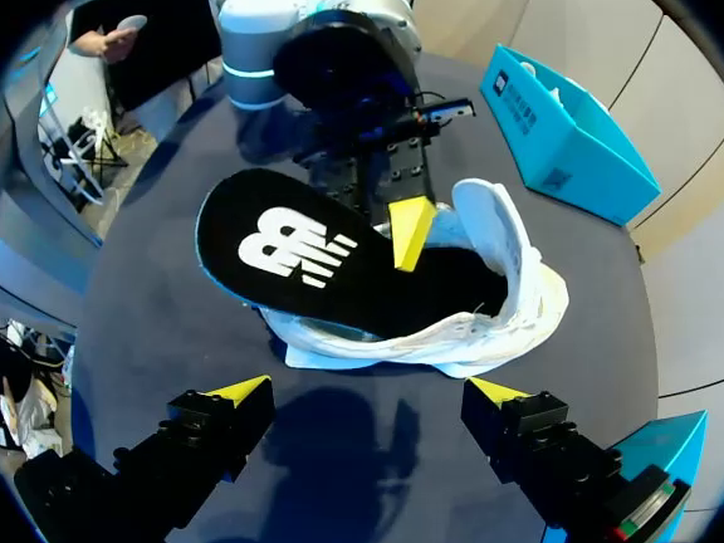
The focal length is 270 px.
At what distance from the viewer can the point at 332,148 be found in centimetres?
17.1

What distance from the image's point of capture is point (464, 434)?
20.1 centimetres

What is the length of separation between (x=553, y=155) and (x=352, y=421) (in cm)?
41.4

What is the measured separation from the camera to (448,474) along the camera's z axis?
0.18m

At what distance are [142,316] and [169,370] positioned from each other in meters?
0.07

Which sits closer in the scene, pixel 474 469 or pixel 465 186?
pixel 465 186

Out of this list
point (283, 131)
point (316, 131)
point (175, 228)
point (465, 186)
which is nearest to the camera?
point (465, 186)

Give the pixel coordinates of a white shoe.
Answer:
[514,292]

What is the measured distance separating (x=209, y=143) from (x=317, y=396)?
0.40 metres

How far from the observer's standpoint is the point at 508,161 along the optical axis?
1.209 feet

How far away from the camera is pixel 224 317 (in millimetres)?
232

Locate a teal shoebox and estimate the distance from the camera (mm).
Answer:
(567, 127), 232 mm

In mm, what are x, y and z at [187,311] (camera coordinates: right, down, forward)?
(-181, 39, 230)

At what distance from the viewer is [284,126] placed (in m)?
0.36

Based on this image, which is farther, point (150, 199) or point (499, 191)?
point (150, 199)

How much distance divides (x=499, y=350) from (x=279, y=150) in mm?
356

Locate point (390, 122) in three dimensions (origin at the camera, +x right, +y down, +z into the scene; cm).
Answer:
(1.7, -9.3, 14.6)

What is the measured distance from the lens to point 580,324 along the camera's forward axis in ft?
0.84

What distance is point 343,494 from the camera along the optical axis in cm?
17.2
